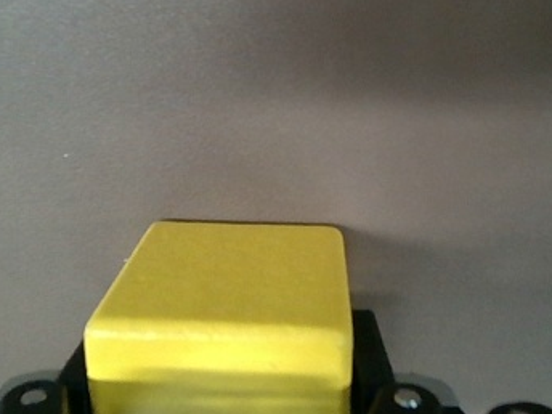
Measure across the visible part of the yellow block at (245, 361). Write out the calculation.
Real size: about 4.8 cm
Edge pixels: (87, 361), (350, 361)
Apparent size = 350 - 87 = 263 px
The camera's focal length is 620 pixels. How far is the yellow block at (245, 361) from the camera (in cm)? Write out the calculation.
Depth = focal length * real size / apparent size = 620 * 4.8 / 263 = 11.3 cm
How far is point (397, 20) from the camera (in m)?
0.146
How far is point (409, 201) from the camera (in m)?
0.156
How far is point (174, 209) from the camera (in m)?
0.160
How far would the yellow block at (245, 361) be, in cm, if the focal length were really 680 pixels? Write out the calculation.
Depth = focal length * real size / apparent size = 680 * 4.8 / 263 = 12.4 cm
